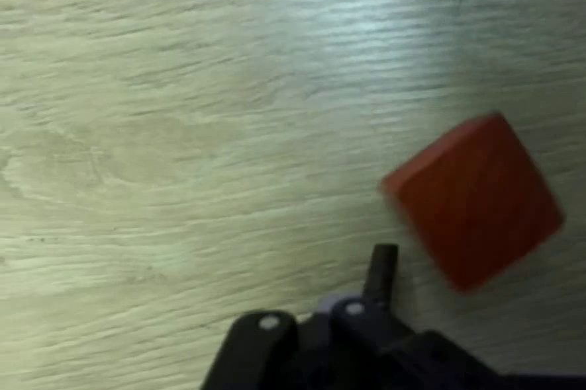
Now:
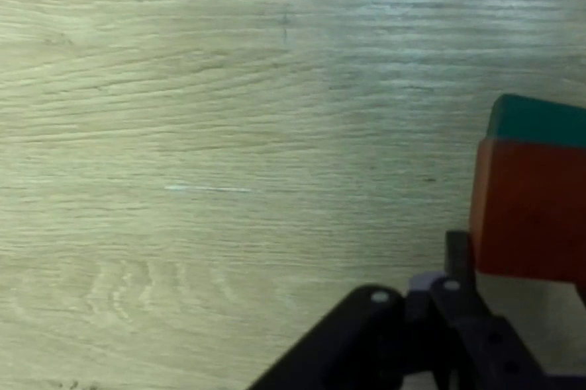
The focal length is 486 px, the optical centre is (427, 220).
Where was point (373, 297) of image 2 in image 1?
on the gripper
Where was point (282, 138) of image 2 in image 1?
hidden
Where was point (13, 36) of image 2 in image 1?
[89, 274]
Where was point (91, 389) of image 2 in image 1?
out of view
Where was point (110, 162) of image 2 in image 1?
out of view
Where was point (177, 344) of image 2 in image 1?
out of view
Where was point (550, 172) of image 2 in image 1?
moved
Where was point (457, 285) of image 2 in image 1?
on the gripper
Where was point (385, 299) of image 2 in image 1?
on the gripper
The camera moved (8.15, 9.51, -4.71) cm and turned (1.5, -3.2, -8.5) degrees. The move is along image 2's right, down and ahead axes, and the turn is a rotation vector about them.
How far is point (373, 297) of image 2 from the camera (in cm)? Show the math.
In image 1: it moves with the camera, so can't triangulate
Estimated depth ~ 12.2 cm
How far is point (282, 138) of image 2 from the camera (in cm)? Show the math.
In image 1: hidden, so can't triangulate
Estimated depth ~ 23.2 cm
